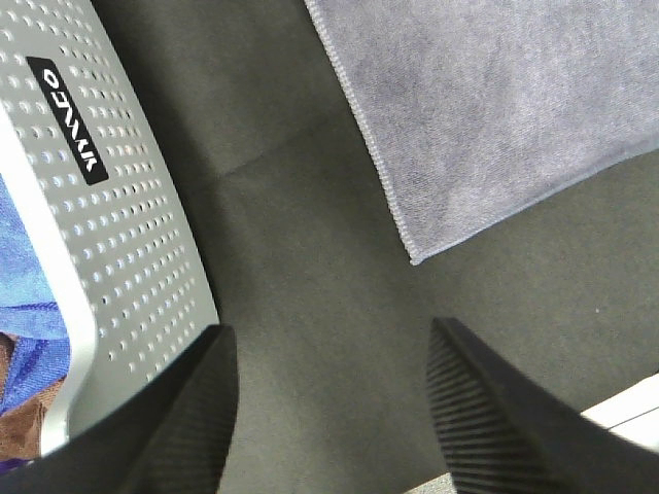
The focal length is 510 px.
Is the separation between the towel near (490, 103) and the tool tip below 0.4m? Format: JSON

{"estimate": true}

Work out how the tool tip must move in its own frame to touch the brown cloth near (22, 422). (Unit: m) Format: JSON Positive means right and up and forward.

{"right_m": -0.171, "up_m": -0.135, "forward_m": 0.132}

How far is the grey perforated basket near (110, 236) displaced sideways from the gripper fingers in m? Format: JSON Positive means right.

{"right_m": -0.095}

In which lateral direction, left or right, does the blue cloth near (31, 316) sit relative to the gripper? Format: JSON

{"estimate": "left"}

How far in front of the tool tip does the blue cloth near (31, 316) sit along the gripper's pointing direction, ignoring sideways offset in m? Format: JSON

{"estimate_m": 0.165}

